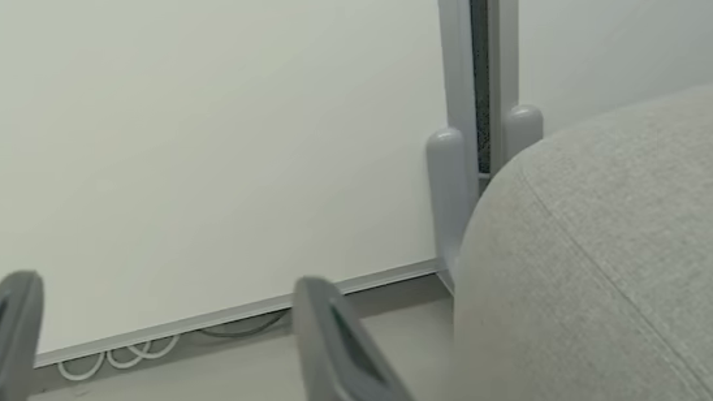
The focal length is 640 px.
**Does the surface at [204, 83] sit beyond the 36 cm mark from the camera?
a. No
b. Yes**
b

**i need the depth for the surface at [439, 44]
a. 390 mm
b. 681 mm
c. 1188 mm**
b

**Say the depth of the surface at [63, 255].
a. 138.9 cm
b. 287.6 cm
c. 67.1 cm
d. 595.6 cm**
c

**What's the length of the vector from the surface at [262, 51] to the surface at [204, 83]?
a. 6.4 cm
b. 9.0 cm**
a

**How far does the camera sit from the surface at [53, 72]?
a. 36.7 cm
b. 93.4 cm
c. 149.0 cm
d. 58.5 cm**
d

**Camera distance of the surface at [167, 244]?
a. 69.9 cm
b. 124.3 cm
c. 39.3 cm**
a

